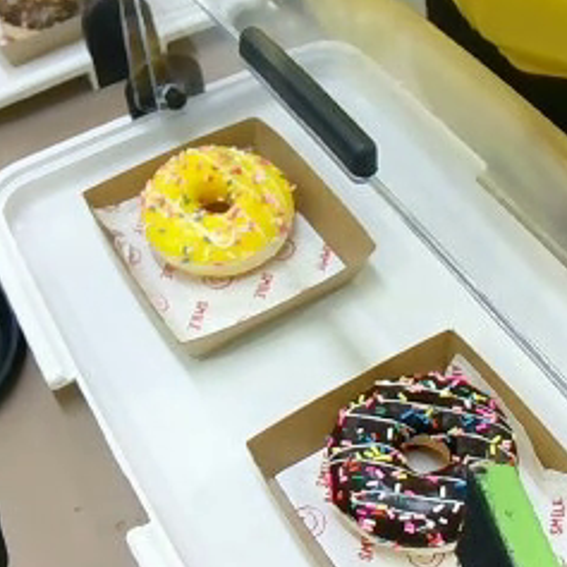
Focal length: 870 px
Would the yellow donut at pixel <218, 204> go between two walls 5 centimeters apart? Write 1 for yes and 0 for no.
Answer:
0
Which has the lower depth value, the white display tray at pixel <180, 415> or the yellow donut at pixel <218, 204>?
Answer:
The white display tray
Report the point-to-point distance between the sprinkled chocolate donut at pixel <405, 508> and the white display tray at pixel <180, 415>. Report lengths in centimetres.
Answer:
Approximately 14.0 centimeters
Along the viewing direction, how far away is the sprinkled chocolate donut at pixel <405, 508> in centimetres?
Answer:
Approximately 38.2 centimeters
